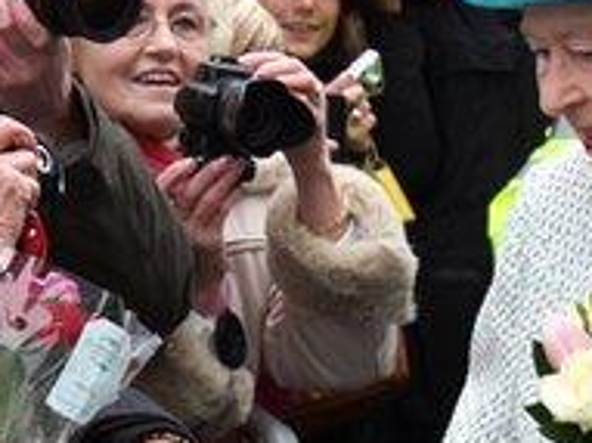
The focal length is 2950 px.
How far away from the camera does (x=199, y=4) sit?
5256mm

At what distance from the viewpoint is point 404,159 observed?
22.1 ft

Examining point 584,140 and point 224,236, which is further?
point 224,236

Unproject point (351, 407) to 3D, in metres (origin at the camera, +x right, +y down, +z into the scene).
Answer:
(0.11, 0.36, 5.71)

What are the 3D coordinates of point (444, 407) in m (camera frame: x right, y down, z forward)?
(0.33, 0.41, 6.57)

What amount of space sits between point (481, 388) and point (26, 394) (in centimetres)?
59

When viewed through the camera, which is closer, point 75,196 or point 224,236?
point 75,196

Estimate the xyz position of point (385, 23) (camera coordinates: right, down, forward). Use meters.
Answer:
(0.21, -0.46, 6.87)

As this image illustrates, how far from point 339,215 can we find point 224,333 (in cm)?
34

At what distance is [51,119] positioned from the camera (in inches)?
169

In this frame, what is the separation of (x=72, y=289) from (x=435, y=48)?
3397 millimetres

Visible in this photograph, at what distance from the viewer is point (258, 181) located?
217 inches

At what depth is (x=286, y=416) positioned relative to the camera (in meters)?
5.60

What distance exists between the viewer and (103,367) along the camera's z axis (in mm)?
3620

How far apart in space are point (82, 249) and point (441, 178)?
8.43 feet

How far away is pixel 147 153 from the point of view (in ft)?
16.8

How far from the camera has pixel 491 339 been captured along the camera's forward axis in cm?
376

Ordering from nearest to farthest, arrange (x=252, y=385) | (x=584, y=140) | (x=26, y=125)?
(x=584, y=140) < (x=26, y=125) < (x=252, y=385)

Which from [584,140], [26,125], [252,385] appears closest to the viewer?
[584,140]

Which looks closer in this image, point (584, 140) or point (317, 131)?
point (584, 140)

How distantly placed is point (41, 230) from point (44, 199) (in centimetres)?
28

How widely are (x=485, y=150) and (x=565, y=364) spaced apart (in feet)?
11.6

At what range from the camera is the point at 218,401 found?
4.92 metres
